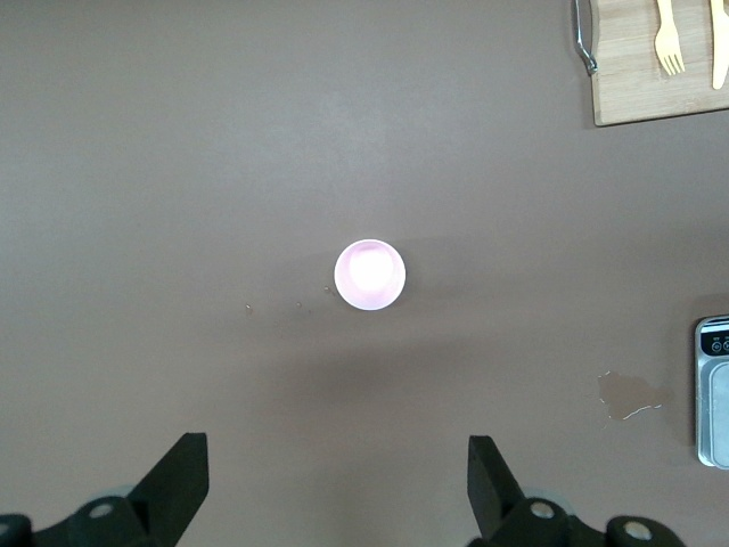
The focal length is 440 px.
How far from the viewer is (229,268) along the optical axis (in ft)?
1.83

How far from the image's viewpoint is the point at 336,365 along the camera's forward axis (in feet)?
1.90

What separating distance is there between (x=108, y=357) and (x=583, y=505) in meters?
0.68

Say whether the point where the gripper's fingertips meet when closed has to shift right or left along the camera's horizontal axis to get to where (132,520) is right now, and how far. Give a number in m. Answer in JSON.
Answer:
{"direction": "left", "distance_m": 0.044}

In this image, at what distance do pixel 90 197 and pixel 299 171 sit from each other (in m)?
0.26

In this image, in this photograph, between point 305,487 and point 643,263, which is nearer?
point 643,263

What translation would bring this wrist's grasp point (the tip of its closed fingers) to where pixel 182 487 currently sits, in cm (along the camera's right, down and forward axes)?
(-4.5, 0.0, -3.4)

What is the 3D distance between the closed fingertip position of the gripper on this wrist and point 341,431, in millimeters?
453

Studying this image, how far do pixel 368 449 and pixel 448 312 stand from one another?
0.709 feet

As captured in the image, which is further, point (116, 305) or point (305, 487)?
point (305, 487)

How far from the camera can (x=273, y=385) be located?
0.58 metres

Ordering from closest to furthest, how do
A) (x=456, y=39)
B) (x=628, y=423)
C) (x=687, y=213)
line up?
(x=456, y=39) < (x=687, y=213) < (x=628, y=423)

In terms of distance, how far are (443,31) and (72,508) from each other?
2.606 feet

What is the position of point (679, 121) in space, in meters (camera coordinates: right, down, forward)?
(0.377, -0.190, 0.529)

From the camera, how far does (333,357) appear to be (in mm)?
576

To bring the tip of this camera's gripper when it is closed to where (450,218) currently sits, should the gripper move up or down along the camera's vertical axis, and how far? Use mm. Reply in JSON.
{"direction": "up", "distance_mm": 137}

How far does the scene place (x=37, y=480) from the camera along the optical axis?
1.978 feet

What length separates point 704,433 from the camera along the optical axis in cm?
56.7

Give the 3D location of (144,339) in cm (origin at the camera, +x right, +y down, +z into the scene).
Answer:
(-29.1, 7.9, 57.1)

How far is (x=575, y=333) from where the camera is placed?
572 mm

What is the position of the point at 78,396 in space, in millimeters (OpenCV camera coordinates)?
(-387, 157, 583)

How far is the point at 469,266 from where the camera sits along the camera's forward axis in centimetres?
55.8

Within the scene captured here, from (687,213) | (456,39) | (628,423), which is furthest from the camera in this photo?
(628,423)

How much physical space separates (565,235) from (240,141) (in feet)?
1.37

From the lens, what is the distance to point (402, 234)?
1.806ft

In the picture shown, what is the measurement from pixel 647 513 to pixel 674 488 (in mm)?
51

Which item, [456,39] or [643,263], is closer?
[456,39]
